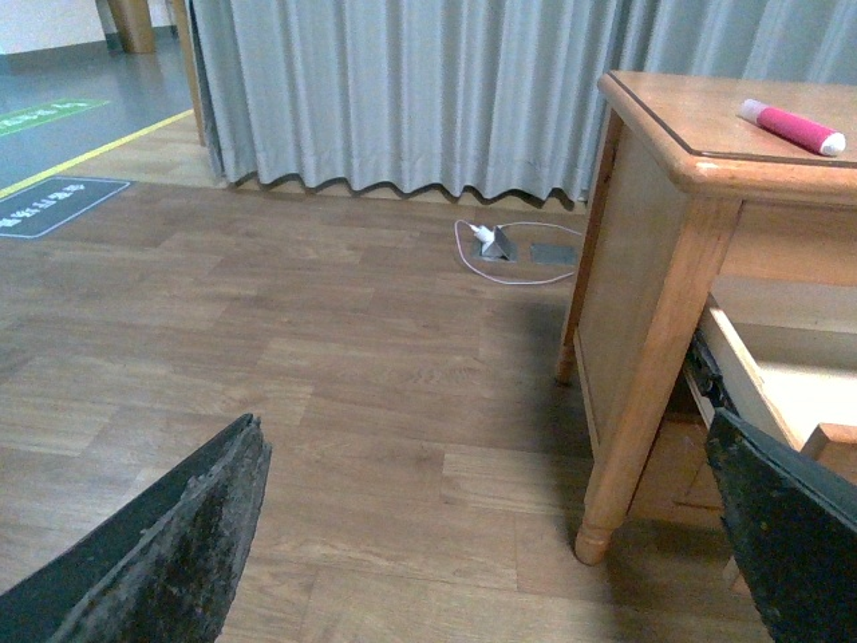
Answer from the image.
From the wrist camera, does the pink marker show up left or right of the gripper? -> right
Report the distance the pink marker lies ahead of the fingertips along the gripper's heading. (Unit: inches) -> 12.5
